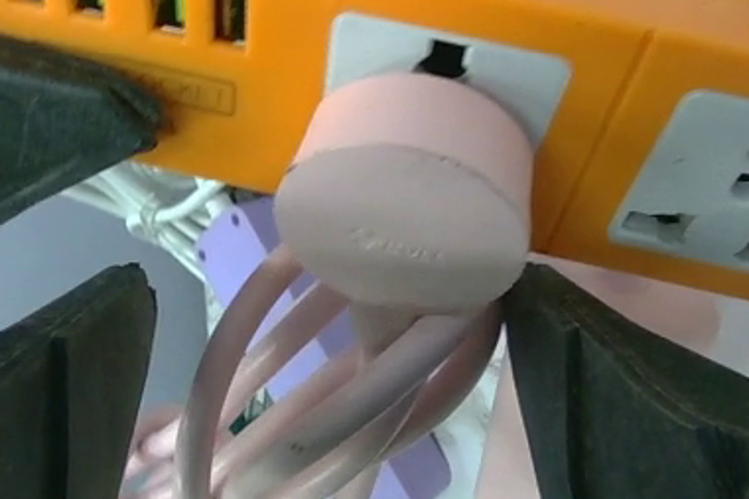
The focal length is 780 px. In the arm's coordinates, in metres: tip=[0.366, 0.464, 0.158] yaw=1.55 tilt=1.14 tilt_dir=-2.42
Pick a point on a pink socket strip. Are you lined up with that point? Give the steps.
Pink socket strip: pixel (405, 190)
Where the gripper would land if it went straight down: (328, 285)
Error right in the image ≈ 0.042 m
Error up in the image ≈ 0.025 m
Image right, in the arm's axes = (cos(yaw), sin(yaw)) = (cos(1.55), sin(1.55)) = (0.021, 1.000)
Image up, in the arm's axes = (-sin(yaw), cos(yaw)) = (-1.000, 0.021)
Move = error right × image right + error up × image up = 0.042 × (0.021, 1.000) + 0.025 × (-1.000, 0.021) = (-0.024, 0.043) m
New position = tip + move = (0.366, 0.464) + (-0.024, 0.043) = (0.342, 0.507) m
Length of the move = √((-0.024)² + 0.043²) = 0.049 m
Lined up (within 0.02 m)? 0.049 ≥ 0.02, so no
